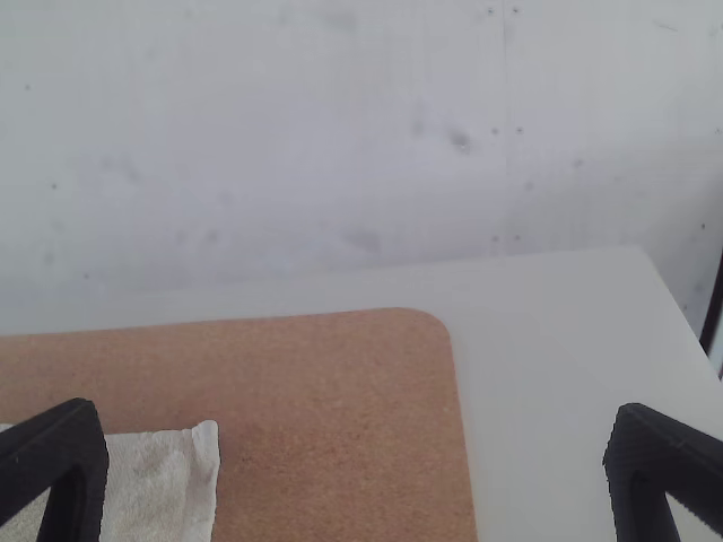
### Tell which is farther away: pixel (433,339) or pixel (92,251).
Pixel (92,251)

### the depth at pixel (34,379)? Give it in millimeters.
421 mm

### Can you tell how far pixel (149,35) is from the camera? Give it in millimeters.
629 mm

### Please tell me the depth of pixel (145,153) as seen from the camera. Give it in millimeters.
718 mm

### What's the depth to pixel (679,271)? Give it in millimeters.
887 mm

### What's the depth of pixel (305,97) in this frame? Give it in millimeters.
693 mm

